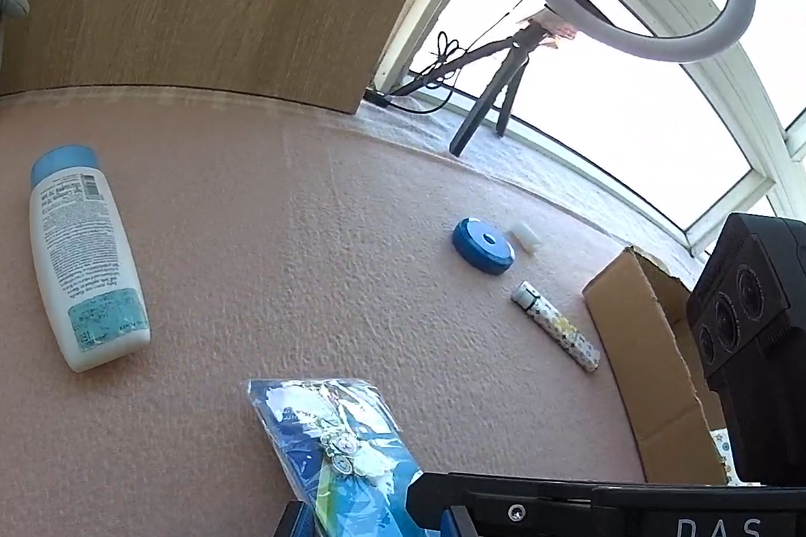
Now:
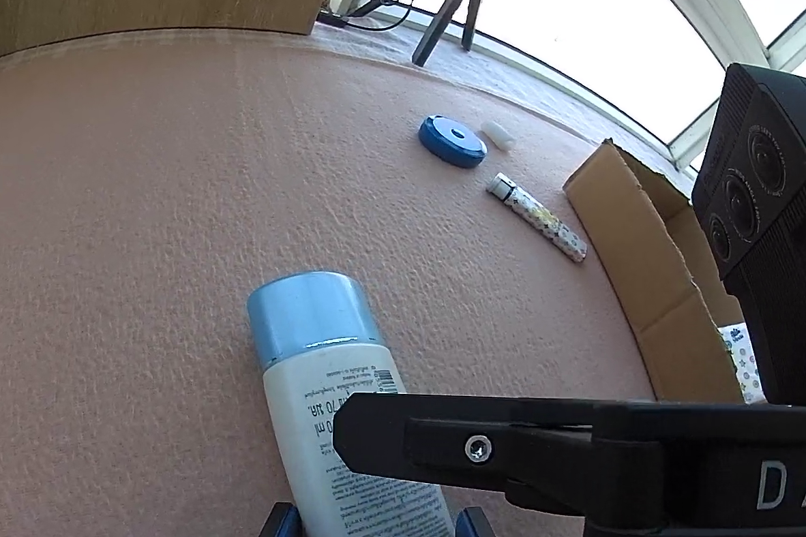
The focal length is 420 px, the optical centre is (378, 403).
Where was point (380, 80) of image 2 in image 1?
[419, 172]
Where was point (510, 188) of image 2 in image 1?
[533, 298]
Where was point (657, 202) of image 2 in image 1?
[668, 311]
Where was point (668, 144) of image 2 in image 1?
[685, 230]
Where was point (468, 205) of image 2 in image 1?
[493, 315]
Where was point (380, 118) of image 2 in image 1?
[418, 217]
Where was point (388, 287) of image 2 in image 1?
[416, 402]
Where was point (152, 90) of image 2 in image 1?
[203, 163]
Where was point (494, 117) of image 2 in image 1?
[522, 215]
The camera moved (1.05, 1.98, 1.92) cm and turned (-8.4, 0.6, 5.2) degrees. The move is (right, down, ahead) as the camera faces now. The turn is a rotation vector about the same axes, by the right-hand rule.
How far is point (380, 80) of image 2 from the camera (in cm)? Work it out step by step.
Same point in image 1: (419, 172)
Lens distortion: too large to triangulate
Estimated depth ≈ 27.4 cm
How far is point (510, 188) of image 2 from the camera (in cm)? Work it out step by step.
Same point in image 1: (533, 298)
Lens distortion: too large to triangulate
Estimated depth ≈ 24.7 cm
